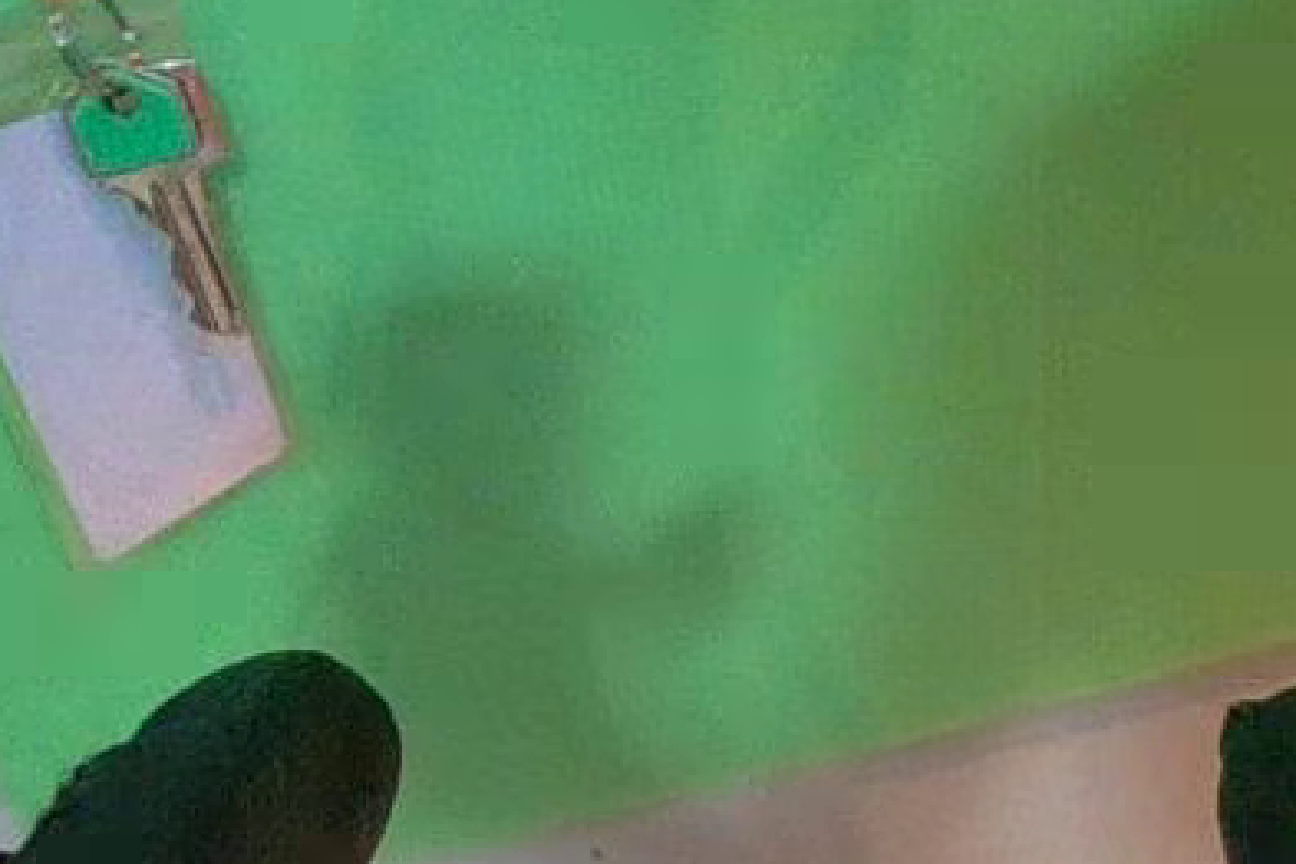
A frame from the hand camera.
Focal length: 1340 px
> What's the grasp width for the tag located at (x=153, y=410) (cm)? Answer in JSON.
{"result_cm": 3.4}
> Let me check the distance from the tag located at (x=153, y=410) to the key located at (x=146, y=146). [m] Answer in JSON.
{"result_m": 0.048}
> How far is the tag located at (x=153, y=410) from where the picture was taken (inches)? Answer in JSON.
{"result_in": 9.9}
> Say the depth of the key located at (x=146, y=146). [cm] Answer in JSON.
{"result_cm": 23.1}
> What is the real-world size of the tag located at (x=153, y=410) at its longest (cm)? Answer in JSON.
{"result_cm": 7.5}
